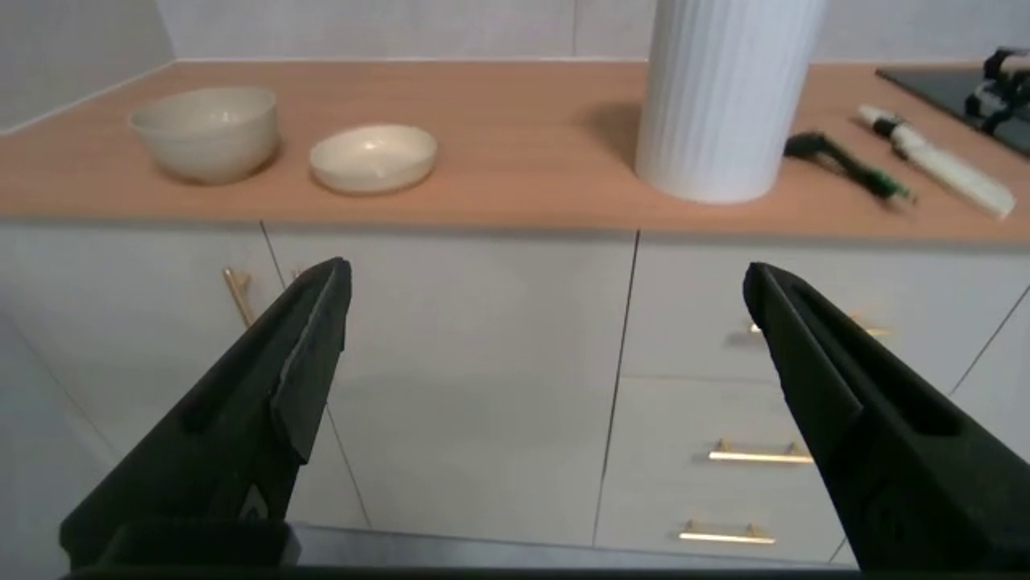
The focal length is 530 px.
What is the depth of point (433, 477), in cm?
86.2
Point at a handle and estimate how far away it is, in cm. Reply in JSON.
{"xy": [725, 453], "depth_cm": 72.4}
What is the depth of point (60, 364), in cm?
74.0
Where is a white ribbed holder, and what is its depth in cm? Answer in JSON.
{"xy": [731, 45], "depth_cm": 42.5}
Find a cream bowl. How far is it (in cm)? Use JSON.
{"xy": [230, 137], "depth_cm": 51.2}
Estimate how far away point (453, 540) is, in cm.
102.1
